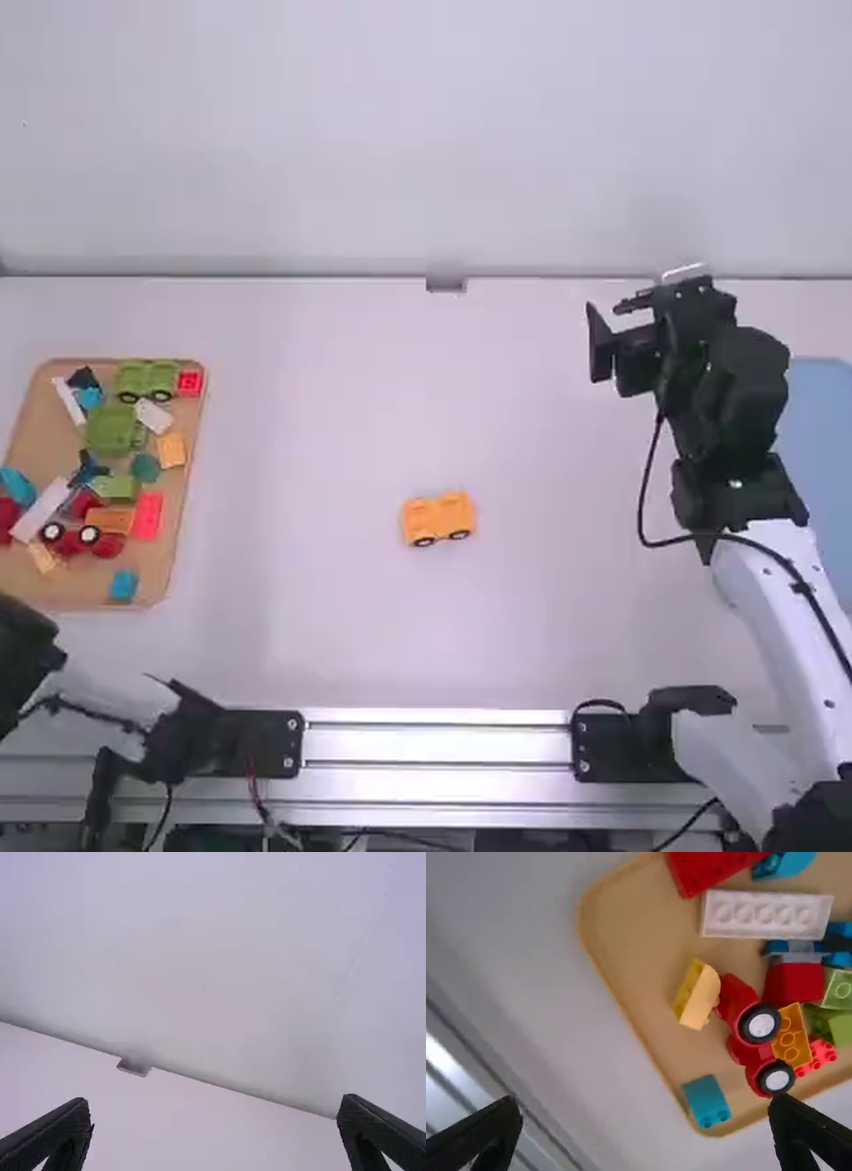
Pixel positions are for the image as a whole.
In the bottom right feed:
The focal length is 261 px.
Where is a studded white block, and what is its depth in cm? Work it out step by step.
Position in the image: (765, 915)
Edge pixels: (702, 913), (829, 918)
Span in pixels = sqrt((829 - 702)^2 + (918 - 913)^2) = 127 px
True span ≈ 10.1 cm
Distance from the camera = focal length * true span / span in pixels = 261 * 10.1 / 127 = 20.8 cm
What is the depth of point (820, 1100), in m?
0.287
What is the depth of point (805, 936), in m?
0.205
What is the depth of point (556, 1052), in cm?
23.9
